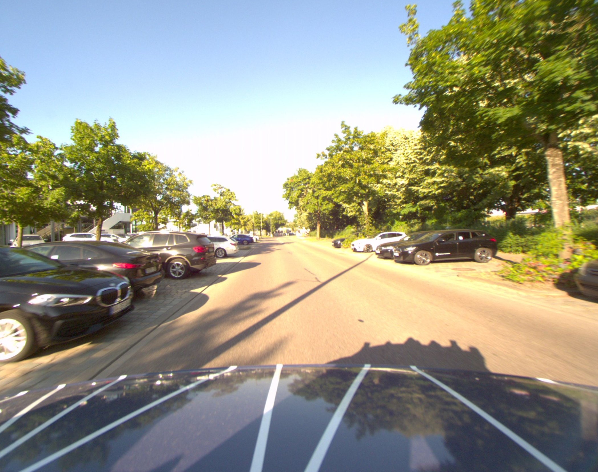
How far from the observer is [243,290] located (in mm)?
7608

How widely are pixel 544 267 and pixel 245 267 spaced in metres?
10.6

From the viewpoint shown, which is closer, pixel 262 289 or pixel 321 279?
pixel 262 289

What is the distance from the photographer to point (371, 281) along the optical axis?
908 centimetres

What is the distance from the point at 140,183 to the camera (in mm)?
14423

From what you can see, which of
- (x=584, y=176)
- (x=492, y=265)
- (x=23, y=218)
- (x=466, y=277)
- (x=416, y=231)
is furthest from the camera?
(x=416, y=231)

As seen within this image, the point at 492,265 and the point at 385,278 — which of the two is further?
the point at 492,265

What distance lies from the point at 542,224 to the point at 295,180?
33481 mm

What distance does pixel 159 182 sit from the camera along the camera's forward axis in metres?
21.9

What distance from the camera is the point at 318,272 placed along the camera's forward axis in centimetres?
1065

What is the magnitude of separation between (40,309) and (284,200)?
1832 inches

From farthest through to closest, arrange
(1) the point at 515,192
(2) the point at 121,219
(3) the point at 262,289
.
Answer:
(2) the point at 121,219, (1) the point at 515,192, (3) the point at 262,289

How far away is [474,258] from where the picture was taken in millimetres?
12118

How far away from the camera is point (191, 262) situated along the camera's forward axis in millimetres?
8541

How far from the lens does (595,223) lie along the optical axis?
12.7 metres

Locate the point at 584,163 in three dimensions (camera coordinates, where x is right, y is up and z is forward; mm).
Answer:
(11780, 2991, 11724)

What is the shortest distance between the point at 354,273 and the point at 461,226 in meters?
13.3

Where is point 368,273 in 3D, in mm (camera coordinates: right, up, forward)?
(2731, -1507, 10676)

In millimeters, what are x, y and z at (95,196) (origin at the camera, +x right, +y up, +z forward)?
(-10489, 2010, 12601)

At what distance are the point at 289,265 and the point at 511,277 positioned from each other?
8.32 m

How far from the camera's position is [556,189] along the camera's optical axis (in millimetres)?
7878

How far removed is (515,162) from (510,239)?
19.7 ft

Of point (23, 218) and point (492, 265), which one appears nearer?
point (492, 265)
